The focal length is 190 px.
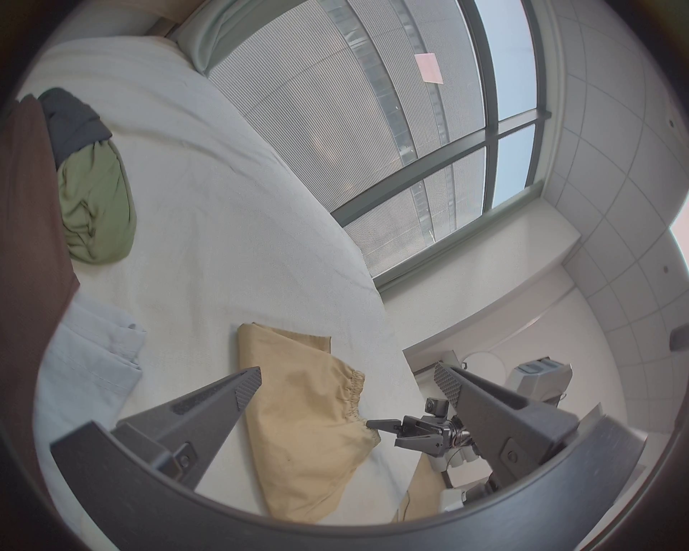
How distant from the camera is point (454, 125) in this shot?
106.6cm

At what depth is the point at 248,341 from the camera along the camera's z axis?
20.4cm

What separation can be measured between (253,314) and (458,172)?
1881mm

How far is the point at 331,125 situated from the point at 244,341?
1227 millimetres

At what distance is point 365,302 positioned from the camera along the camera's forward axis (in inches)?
34.89

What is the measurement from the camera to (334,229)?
116.0 centimetres

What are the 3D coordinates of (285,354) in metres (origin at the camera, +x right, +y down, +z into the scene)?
(-0.080, 0.107, 0.238)

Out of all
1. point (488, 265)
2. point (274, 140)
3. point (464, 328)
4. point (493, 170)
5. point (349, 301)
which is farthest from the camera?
point (464, 328)

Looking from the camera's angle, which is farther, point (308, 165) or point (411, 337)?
point (411, 337)

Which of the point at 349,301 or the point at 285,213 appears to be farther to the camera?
the point at 349,301

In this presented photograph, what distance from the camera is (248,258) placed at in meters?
0.310

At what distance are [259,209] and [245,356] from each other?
364mm

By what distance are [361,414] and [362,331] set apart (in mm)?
306

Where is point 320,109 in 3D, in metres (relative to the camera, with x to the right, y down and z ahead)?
(-0.132, -0.950, 0.832)

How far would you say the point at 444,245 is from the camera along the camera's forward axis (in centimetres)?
187.4

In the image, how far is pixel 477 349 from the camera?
1.988m

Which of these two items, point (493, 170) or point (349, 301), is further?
point (493, 170)

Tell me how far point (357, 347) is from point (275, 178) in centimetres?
68.0

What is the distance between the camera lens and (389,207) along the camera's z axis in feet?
4.930

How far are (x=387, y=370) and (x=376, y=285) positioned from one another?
148.0 cm

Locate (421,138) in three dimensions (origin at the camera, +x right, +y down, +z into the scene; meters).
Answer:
(0.573, -1.028, 1.127)

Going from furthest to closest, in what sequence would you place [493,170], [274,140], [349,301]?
1. [493,170]
2. [274,140]
3. [349,301]

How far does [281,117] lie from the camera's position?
2.640 feet
